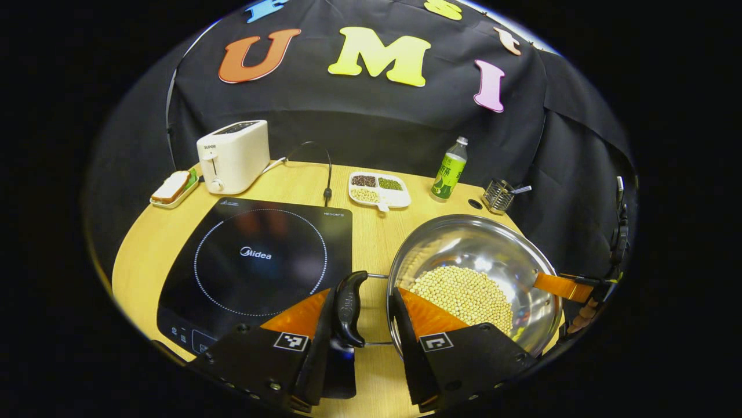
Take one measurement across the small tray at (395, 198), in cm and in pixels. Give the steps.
True size ≈ 14.5 cm
Opposite edges: (348, 187), (410, 196)
Apparent size = √((410 − 348)² + (196 − 187)²) = 63 px
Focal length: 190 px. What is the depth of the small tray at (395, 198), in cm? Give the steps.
Depth = focal length × true size / apparent size = 190 × 14.5 / 63 = 43.7 cm
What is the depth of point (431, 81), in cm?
45.7
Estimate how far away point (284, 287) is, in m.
0.17
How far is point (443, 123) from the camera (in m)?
0.56
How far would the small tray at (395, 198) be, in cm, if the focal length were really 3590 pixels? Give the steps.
Depth = focal length × true size / apparent size = 3590 × 14.5 / 63 = 826.3 cm
